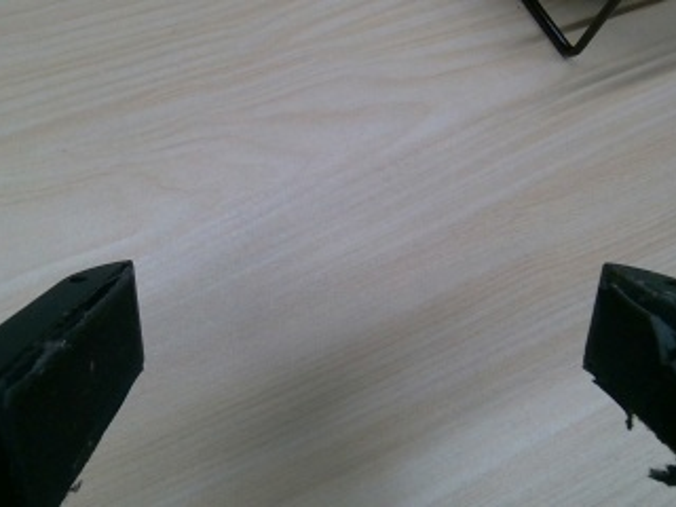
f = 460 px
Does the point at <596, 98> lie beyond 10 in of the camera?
nope
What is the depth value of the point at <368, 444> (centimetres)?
14.9 cm
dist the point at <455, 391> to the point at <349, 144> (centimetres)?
10.3 cm
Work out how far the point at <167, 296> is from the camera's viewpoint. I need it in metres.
0.159 m
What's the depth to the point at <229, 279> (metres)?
0.163 m
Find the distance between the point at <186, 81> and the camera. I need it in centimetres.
19.1 cm
